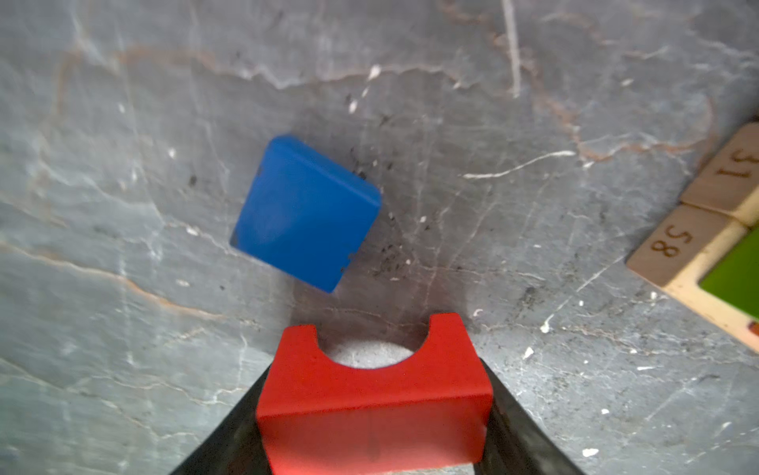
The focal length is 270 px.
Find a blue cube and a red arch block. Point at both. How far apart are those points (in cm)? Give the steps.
Blue cube: at (309, 211), depth: about 6.7 cm
Red arch block: at (344, 419), depth: about 6.8 cm
Difference in the image plane: about 5.0 cm
Depth difference = 6.8 - 6.7 = 0.1 cm
Distance = sqrt(difference in the image plane^2 + depth difference^2) = sqrt(5.0^2 + 0.1^2) = 5.0 cm
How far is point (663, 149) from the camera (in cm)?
8.0
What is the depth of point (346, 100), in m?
0.072
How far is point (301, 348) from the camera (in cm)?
8.4
